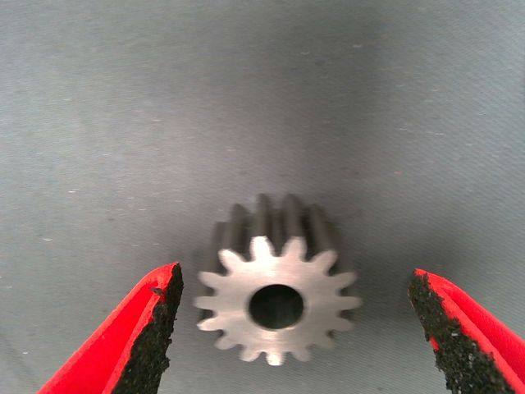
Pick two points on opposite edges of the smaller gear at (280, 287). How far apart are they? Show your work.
True span ≈ 4.8 cm
Edges: (253, 360), (311, 206)
Span in pixels = √((311 - 253)² + (360 - 206)²) = 165 px
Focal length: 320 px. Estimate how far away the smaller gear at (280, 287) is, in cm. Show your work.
Distance from the camera = focal length · true span / span in pixels = 320 · 4.8 / 165 = 9.3 cm
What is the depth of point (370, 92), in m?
0.088
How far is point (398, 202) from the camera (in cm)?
10.1
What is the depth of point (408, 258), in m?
0.109
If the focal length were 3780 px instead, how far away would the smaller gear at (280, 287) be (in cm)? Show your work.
Distance from the camera = focal length · true span / span in pixels = 3780 · 4.8 / 165 = 110.0 cm
